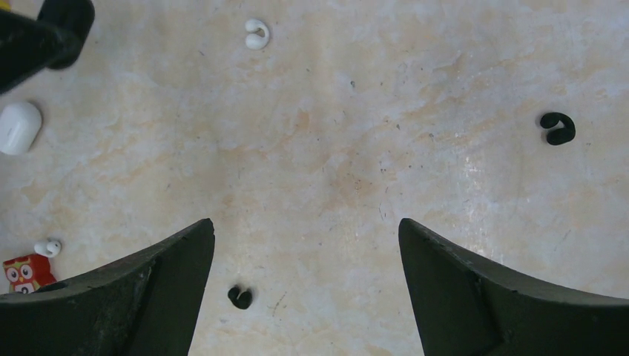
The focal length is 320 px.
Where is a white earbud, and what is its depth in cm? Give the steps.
Pixel: (254, 25)
Edges: (257, 20), (257, 49)
Size in the image = 49 − 20 = 29 px
Actual size ≈ 2.7 cm
Distance from the camera = focal length × actual size ÷ size in the image = 320 × 2.7 ÷ 29 = 29.8 cm
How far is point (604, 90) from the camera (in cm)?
25.0
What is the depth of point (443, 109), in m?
0.28
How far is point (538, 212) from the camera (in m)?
0.27
